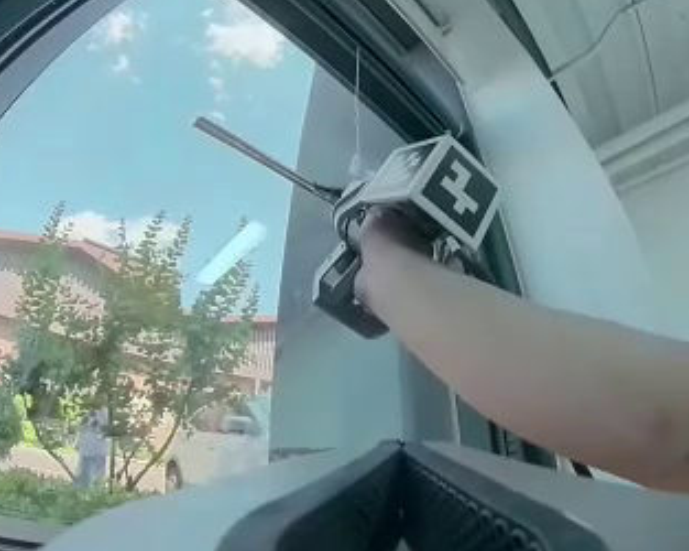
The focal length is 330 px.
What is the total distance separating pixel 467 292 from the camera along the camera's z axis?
0.208 m

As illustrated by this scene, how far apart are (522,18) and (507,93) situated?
0.816 metres

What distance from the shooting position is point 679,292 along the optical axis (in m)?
1.324

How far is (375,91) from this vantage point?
2.136 feet

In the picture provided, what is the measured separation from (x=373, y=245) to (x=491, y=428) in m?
0.369

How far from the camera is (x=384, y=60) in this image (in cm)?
59.5

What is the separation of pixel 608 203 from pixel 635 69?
73.03 inches

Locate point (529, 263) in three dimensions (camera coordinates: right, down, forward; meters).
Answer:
(0.349, -0.024, 0.566)

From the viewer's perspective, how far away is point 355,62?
59.0 cm

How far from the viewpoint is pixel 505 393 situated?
0.180 m

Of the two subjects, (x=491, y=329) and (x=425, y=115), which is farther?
(x=425, y=115)

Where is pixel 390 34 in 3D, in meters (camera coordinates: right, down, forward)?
(0.146, -0.909, 1.083)

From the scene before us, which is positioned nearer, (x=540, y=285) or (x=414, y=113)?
(x=540, y=285)

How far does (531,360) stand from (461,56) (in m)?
1.141

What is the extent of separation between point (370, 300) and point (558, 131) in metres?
0.646

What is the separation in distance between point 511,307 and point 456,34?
1.258 meters

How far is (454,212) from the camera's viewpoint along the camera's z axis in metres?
0.226

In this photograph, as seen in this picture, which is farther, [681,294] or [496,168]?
[681,294]

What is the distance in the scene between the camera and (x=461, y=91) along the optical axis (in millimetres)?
857

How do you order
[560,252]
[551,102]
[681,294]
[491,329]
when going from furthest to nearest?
1. [681,294]
2. [551,102]
3. [560,252]
4. [491,329]

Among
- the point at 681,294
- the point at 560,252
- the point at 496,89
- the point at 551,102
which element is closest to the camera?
the point at 560,252

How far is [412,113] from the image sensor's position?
27.35 inches

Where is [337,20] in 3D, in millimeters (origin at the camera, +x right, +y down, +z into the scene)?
(-26, -464, 527)
